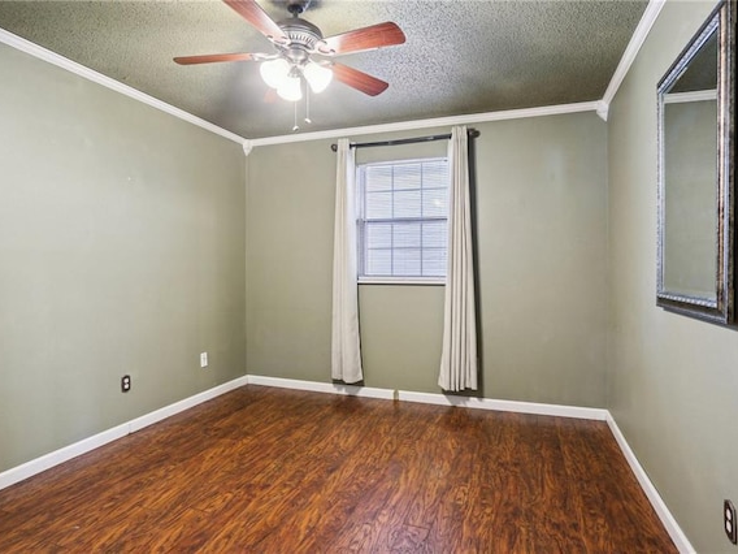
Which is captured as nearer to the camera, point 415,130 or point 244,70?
point 244,70

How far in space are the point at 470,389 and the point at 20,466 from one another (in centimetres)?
313

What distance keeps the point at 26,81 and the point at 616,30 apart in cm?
336

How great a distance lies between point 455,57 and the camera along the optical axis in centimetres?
258

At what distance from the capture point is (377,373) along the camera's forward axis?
12.8 ft

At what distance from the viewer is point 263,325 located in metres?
4.30

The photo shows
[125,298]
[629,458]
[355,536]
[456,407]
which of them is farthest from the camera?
[456,407]

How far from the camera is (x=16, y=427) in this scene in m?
2.36

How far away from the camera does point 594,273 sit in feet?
10.9

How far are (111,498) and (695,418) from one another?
2.77 m

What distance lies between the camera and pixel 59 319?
259cm

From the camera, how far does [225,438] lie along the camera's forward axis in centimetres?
297

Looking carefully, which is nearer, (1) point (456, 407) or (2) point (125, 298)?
(2) point (125, 298)

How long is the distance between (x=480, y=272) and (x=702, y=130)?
2125 mm

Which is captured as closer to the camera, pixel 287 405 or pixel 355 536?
pixel 355 536

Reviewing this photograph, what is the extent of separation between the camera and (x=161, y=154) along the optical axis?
3.32 metres

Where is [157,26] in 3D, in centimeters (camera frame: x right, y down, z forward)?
(-114, -136, 225)

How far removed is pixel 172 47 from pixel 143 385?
2.37 metres

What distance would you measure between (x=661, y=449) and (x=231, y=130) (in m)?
4.06

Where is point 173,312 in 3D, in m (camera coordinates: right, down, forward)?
(-1.62, 0.30, 3.44)

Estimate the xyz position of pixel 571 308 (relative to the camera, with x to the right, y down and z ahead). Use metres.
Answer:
(1.64, 0.26, 3.39)

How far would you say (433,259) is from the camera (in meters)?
3.81

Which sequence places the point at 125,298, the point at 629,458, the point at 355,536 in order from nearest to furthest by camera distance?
the point at 355,536
the point at 629,458
the point at 125,298
